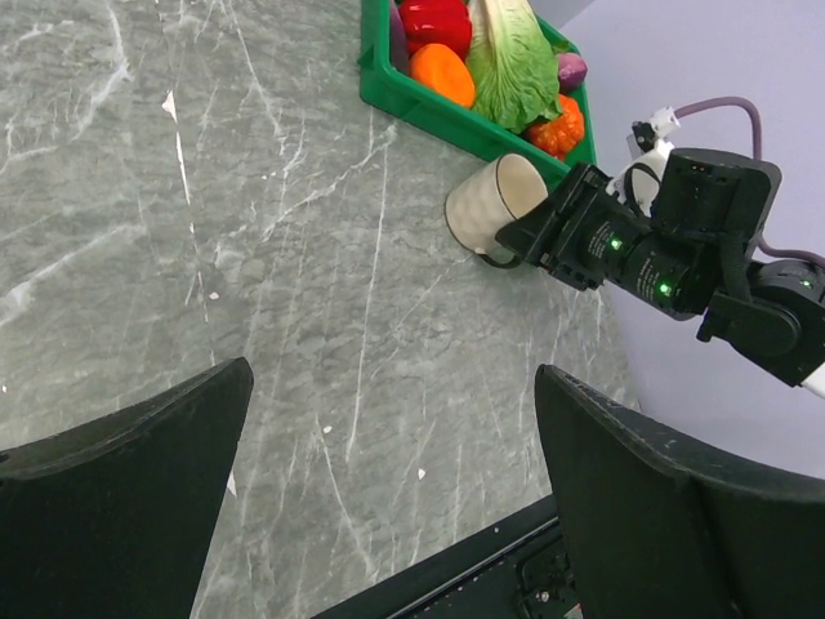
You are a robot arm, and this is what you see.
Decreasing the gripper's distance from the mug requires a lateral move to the right.
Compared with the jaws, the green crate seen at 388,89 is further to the left in the image.
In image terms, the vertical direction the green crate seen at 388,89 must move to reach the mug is down.
